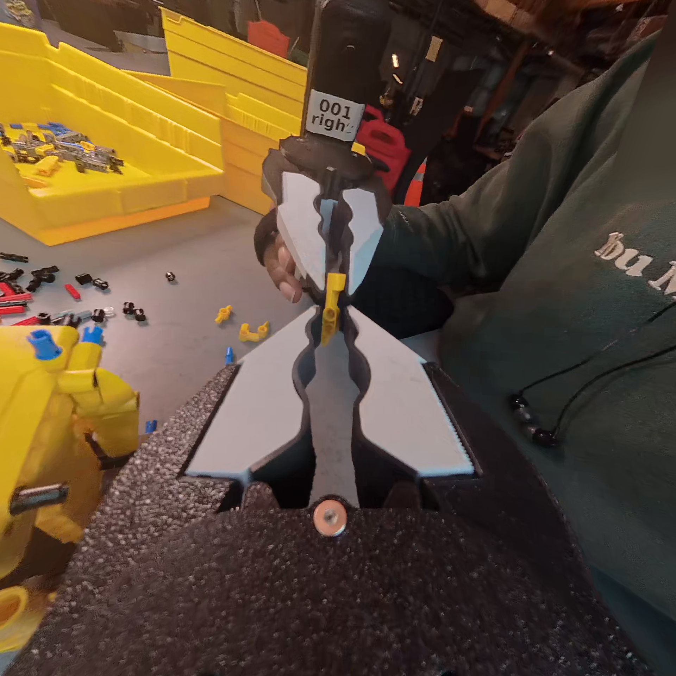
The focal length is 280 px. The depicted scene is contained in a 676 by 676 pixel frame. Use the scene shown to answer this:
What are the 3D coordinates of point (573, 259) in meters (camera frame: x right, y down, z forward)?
(0.178, -0.059, 0.214)

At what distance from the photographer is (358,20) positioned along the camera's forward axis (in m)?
0.162

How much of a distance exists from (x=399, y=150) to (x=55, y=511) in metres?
1.255

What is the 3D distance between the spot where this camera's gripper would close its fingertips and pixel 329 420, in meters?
0.095

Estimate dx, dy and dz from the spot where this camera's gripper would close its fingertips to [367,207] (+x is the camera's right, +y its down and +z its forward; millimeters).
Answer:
(20, -73, 37)

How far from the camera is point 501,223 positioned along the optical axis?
0.326m

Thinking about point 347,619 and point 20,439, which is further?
point 20,439

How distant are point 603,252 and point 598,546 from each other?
18.7 centimetres

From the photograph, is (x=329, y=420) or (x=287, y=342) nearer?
(x=287, y=342)

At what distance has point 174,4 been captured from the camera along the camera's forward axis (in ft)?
9.654

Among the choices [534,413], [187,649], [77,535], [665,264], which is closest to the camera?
[187,649]

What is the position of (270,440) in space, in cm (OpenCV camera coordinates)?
(-1.7, 2.5, 7.0)

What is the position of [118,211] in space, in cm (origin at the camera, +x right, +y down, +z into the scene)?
(-20.4, -11.8, 26.4)

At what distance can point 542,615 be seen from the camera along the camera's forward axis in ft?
0.135

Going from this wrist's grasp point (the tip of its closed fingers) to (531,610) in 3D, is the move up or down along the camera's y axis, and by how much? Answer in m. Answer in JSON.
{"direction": "down", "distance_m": 0.055}

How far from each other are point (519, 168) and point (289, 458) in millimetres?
370

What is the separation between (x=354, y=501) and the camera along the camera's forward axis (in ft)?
0.575

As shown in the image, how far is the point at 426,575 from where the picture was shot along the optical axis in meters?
0.045

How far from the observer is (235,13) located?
3.411 metres

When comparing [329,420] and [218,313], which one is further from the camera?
[218,313]

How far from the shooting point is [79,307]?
0.213 m

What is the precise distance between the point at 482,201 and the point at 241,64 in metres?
0.546

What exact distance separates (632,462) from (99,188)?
0.426 m

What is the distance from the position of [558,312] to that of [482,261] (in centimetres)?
17.5

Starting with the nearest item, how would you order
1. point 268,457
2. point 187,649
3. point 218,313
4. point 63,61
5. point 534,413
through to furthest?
point 187,649 < point 268,457 < point 534,413 < point 218,313 < point 63,61

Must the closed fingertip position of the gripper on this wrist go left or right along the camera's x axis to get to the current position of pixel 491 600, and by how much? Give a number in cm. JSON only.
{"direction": "right", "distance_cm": 2.3}

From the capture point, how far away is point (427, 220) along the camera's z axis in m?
0.362
